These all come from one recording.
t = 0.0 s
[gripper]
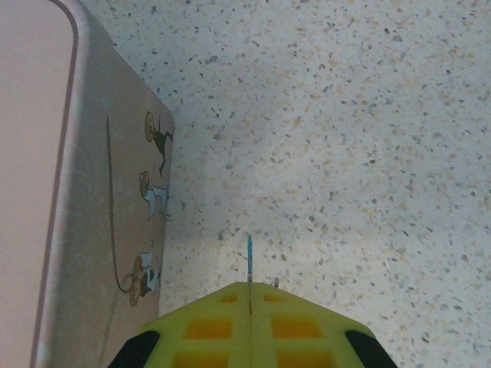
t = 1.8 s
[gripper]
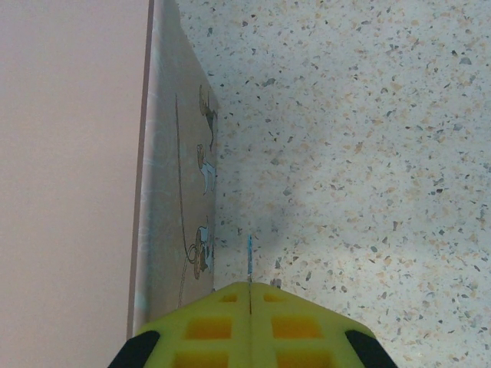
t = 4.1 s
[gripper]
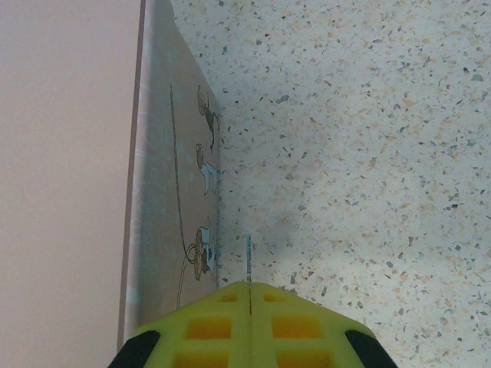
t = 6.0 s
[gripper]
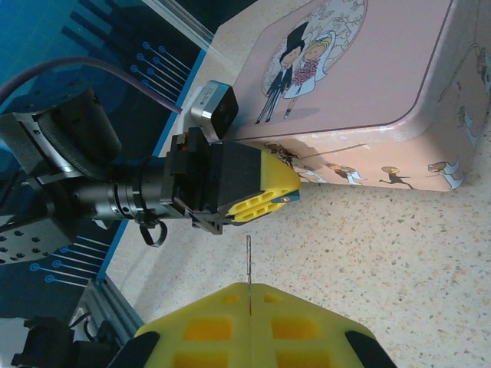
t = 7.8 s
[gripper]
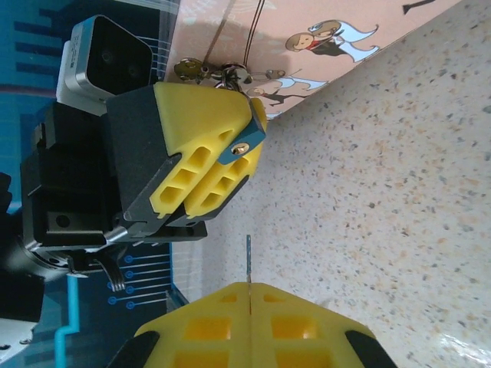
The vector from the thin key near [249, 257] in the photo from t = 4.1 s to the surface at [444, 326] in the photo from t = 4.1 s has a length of 9.8 cm.
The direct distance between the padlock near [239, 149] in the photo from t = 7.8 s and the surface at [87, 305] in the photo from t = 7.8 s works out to 70.4 cm.
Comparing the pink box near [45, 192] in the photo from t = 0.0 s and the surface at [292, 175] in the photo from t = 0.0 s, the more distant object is the surface at [292, 175] in the photo from t = 0.0 s.
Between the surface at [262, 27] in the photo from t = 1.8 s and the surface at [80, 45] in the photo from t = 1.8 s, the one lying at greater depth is the surface at [262, 27] in the photo from t = 1.8 s.
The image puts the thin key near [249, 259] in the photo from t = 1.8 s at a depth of 15.2 cm.
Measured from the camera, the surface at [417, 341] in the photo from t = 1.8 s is 14.1 cm away.
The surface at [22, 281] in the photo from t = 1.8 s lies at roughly 7.3 cm from the camera.
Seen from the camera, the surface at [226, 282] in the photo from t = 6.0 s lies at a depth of 36.9 cm.
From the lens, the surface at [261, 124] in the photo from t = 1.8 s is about 16.2 cm away.
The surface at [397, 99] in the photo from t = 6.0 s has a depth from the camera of 16.9 cm.
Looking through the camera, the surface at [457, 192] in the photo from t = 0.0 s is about 15.2 cm away.
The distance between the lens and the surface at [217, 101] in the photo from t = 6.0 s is 26.7 cm.
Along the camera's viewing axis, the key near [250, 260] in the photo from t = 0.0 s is 15.2 cm out.
